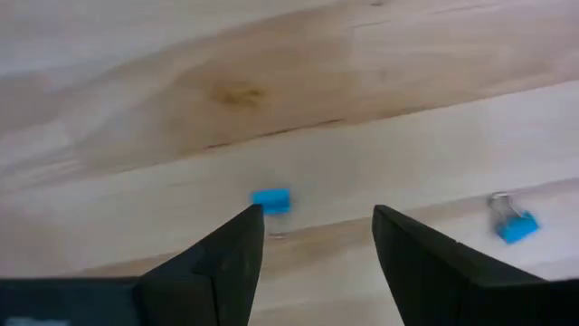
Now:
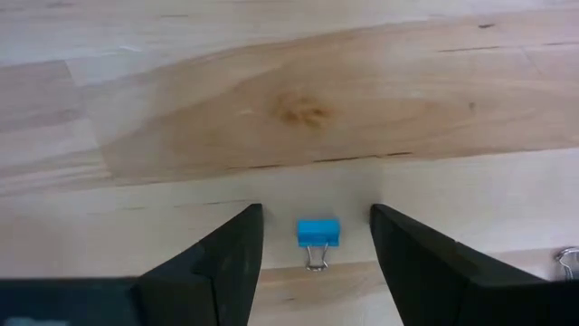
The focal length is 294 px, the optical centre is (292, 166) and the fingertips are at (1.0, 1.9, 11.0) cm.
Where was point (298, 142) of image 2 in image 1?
[241, 121]
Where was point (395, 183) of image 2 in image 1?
[332, 149]
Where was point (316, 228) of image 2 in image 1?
[269, 197]
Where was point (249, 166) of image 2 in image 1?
[203, 146]
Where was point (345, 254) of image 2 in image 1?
[300, 220]
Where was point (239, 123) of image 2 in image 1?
[188, 110]
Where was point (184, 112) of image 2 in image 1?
[140, 106]
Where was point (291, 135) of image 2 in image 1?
[235, 116]
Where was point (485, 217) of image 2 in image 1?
[416, 172]
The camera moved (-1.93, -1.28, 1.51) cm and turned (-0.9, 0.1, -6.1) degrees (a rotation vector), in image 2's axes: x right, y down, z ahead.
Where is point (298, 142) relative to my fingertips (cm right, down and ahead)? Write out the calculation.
Same point in image 1: (241, 121)
Lens distortion: small
Without the rotation = (241, 121) rotated by (0.9, -0.1, 6.1) degrees = (246, 111)
Shift in x = 246 − 298 = -52 px
Pixels from centre = 246 − 292 = -46 px
Depth = (focal length × move right − pixels from centre × move ahead) ÷ shift = (294 × (-1.93) − (-46) × 1.51) ÷ (-52) = (-567.42 − (-69.46)) ÷ (-52) = -497.96 ÷ (-52) = 9.6 cm
Right of the camera = (x − centre x) × depth ÷ focal length = (298 − 292) × 9.6 ÷ 294 = 0.2 cm
Down from the camera = (y − centre y) × depth ÷ focal length = (142 − 166) × 9.6 ÷ 294 = -0.8 cm
From the fingertips = (right, down, depth) − fingertips = (0.2, -0.8, 9.6) − (1.0, 1.9, 11.0) = (-0.8, -2.7, -1.4) cm
Between the fingers? no
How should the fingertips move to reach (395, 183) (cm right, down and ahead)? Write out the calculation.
Same point in image 1: (332, 149)
Lens distortion: small
Without the rotation = (332, 149) rotated by (0.9, -0.1, 6.1) degrees = (333, 149)
Shift in x = 333 − 395 = -62 px
Pixels from centre = 333 − 292 = 41 px
Depth = (focal length × move right − pixels from centre × move ahead) ÷ shift = (294 × (-1.93) − 41 × 1.51) ÷ (-62) = (-567.42 − 61.91) ÷ (-62) = -629.33 ÷ (-62) = 10.2 cm
Right of the camera = (x − centre x) × depth ÷ focal length = (395 − 292) × 10.2 ÷ 294 = 3.6 cm
Down from the camera = (y − centre y) × depth ÷ focal length = (183 − 166) × 10.2 ÷ 294 = 0.6 cm
From the fingertips = (right, down, depth) − fingertips = (3.6, 0.6, 10.2) − (1.0, 1.9, 11.0) = (2.6, -1.3, -0.8) cm
Between the fingers? maybe
